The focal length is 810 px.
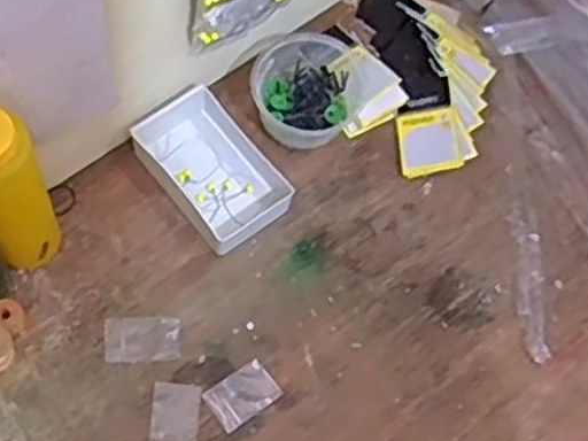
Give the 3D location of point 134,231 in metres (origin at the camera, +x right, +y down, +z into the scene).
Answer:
(-0.144, 0.011, 0.721)

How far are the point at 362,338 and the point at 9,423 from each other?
31.2 centimetres

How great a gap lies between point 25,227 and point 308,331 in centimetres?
25.7

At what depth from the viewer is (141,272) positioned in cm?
70.8

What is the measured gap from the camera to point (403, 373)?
0.705 m

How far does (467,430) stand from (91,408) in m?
0.316

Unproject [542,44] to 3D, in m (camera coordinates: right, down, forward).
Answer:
(0.220, -0.154, 0.810)

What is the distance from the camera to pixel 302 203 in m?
0.755

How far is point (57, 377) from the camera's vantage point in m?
0.657

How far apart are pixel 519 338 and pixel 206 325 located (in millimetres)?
273

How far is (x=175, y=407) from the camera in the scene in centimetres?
66.4

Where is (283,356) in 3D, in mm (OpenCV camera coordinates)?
(-11, 119, 700)

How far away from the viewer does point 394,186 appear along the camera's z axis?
0.774m

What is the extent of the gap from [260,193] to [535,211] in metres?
0.251

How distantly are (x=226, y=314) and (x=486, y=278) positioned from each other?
0.764ft

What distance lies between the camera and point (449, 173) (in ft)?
2.560

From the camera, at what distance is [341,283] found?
28.87 inches

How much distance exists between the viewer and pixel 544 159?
80.6 cm
